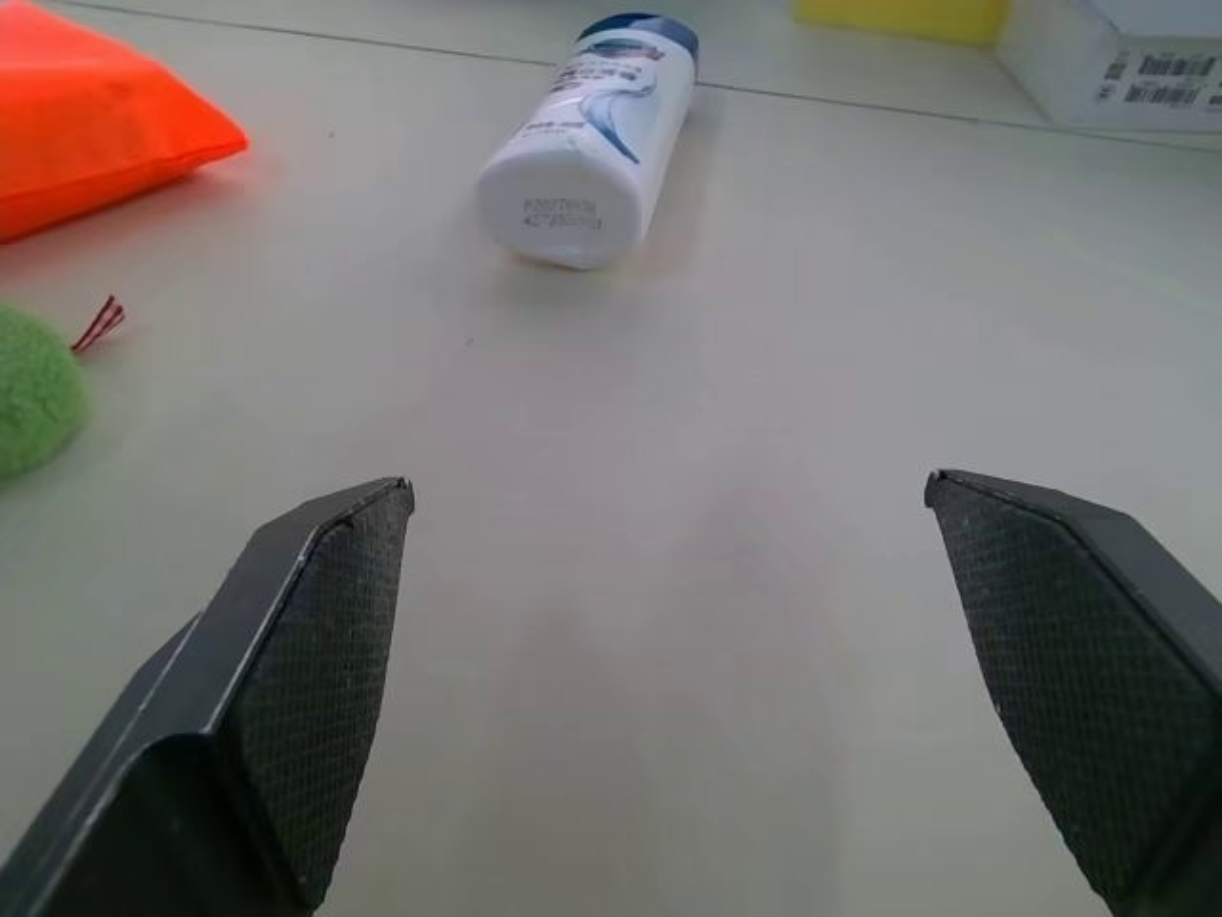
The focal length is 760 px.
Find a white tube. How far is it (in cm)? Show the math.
Pixel: (585, 136)
Endpoints: (530, 114), (670, 162)
Span in the image = √((670 − 530)² + (162 − 114)²) = 148 px
Real span ≈ 4.2 cm
Distance = focal length × real span / span in the image = 760 × 4.2 / 148 = 21.6 cm
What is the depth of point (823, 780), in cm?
11.0
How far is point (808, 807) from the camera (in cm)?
10.8
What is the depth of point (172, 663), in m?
0.06
